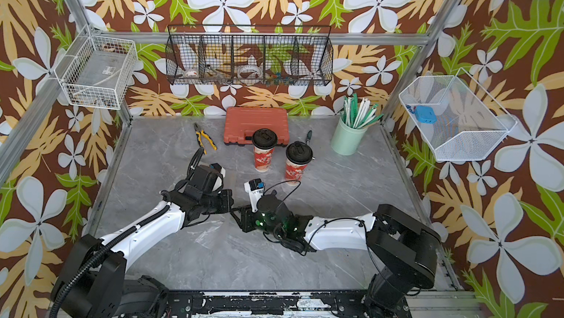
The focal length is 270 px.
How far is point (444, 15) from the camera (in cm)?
87.7
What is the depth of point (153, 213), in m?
0.557
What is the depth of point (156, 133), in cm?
117.3
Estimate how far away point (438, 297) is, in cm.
78.9
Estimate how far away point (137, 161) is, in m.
1.090
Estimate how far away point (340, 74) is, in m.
1.090
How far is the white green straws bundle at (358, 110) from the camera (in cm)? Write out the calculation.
Physical size ≈ 12.7 cm
Edges: (341, 110), (376, 110)
Apparent size = 376 - 341 = 35 px
Depth = focal length × physical size / apparent size = 270 × 12.7 / 35 = 98.0 cm
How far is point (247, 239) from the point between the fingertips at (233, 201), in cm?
13.5
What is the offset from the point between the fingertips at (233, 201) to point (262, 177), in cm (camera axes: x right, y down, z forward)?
10.9, -5.7, 17.3
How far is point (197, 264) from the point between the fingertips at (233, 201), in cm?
22.0
